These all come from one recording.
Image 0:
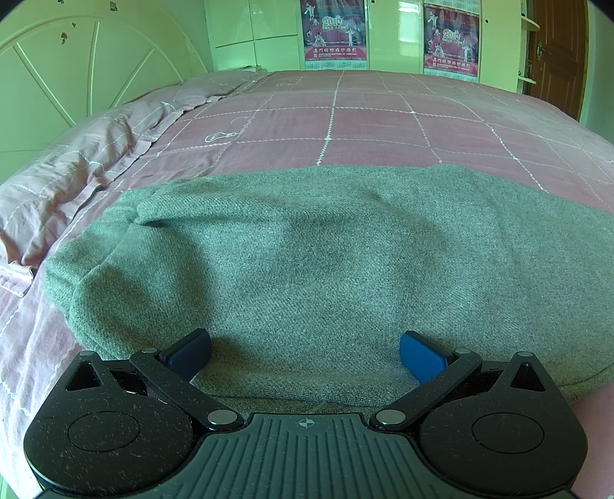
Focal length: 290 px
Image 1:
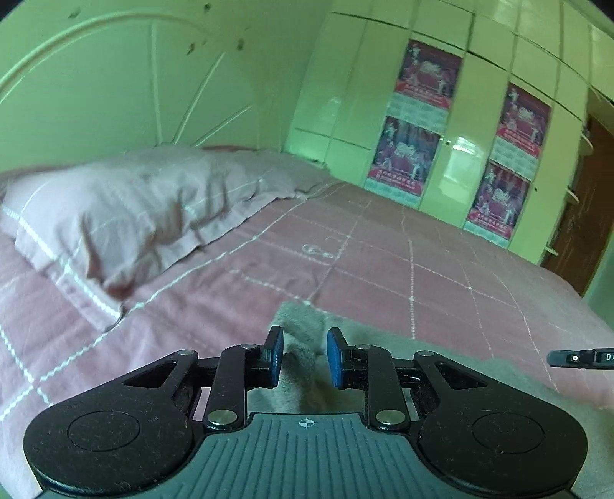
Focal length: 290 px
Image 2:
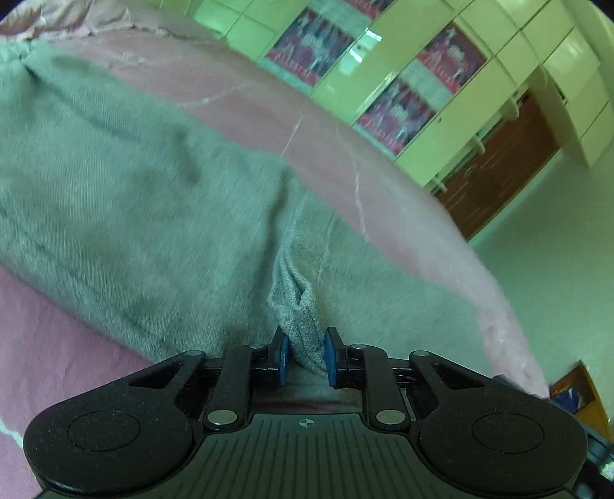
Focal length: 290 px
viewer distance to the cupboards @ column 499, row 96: 147.5 cm
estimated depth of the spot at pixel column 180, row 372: 8.0 cm
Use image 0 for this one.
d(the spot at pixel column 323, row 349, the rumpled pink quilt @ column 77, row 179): 46.0 cm
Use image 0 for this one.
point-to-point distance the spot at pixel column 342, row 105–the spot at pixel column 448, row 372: 54.2 cm
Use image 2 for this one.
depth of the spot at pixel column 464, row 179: 234.5 cm
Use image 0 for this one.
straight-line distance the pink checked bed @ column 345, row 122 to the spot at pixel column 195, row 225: 34.8 cm
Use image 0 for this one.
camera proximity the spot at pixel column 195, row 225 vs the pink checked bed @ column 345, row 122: The spot at pixel column 195, row 225
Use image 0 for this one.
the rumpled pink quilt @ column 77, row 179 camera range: 33.7 cm
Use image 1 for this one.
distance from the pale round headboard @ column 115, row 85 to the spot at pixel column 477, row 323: 92.3 cm
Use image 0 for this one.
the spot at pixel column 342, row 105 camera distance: 49.3 cm
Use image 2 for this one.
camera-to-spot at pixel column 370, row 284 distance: 23.2 cm
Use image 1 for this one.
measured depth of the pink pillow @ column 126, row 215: 30.3 cm
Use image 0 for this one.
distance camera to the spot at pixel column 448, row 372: 7.6 cm
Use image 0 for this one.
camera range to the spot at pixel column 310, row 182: 23.9 cm
